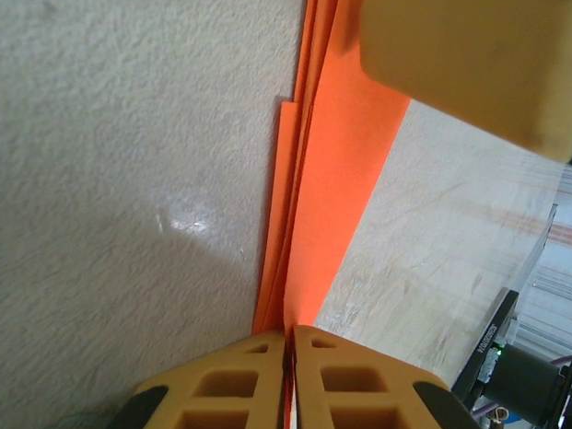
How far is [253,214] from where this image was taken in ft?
0.242

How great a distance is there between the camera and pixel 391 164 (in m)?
0.111

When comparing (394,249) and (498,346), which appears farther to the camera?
(498,346)

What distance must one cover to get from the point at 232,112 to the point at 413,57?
0.108 ft

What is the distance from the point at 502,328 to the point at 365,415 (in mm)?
424

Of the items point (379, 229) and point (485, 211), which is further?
point (485, 211)

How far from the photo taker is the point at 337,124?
81 mm

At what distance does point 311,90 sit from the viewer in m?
0.072

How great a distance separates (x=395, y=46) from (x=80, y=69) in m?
0.051

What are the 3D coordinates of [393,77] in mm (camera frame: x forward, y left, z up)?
(67, -20, 26)

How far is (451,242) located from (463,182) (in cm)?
3.3

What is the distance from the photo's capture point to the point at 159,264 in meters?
0.061

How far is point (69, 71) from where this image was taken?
4.3 cm

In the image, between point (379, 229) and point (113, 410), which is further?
point (379, 229)

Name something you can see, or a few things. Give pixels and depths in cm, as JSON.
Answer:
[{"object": "layers", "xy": [335, 159], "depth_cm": 8.5}]

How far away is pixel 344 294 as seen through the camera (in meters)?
0.114

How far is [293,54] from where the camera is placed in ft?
0.225

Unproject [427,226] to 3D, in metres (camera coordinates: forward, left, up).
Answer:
(0.153, -0.060, -0.005)
